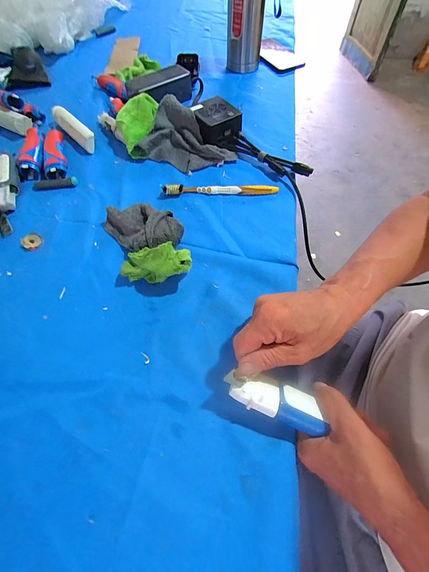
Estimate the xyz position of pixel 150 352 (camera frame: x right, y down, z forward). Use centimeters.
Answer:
(-7.4, 7.8, 31.0)

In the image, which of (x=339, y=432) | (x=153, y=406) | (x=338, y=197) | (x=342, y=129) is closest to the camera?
(x=339, y=432)

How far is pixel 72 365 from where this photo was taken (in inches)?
11.92

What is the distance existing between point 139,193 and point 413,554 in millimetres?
499

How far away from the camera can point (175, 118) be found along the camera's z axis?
47.9 centimetres

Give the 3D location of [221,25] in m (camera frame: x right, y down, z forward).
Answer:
(0.020, -0.750, 0.766)

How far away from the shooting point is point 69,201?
429mm

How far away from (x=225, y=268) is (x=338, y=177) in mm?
1261

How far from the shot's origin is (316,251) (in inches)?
44.79

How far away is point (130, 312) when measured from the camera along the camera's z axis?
0.34 meters

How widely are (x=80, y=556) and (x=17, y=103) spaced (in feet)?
2.26

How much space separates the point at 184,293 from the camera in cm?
34.6

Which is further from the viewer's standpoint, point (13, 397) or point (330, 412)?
point (13, 397)

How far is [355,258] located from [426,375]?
14.1 cm

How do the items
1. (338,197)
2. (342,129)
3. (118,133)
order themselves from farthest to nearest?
(342,129)
(338,197)
(118,133)

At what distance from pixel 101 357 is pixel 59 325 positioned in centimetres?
7.2

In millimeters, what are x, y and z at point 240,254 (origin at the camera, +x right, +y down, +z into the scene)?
(36, -45, 375)

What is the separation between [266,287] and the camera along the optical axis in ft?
1.15

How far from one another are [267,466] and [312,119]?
184.0 centimetres

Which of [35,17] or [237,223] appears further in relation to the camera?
[35,17]

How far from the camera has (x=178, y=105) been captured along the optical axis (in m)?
0.46

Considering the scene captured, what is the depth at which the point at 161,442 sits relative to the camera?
0.27 meters
